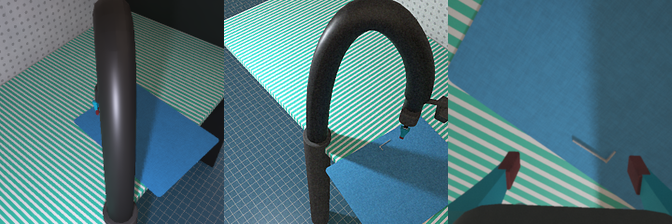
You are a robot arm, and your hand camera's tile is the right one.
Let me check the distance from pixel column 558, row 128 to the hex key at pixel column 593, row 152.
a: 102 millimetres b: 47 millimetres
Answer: b
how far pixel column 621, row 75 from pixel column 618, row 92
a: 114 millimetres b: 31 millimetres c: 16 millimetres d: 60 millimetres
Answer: c
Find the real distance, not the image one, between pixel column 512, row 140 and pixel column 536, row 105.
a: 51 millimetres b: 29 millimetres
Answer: a
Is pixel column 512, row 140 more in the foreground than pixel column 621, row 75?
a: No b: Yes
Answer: a
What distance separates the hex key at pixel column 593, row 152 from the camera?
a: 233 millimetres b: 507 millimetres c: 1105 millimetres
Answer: a
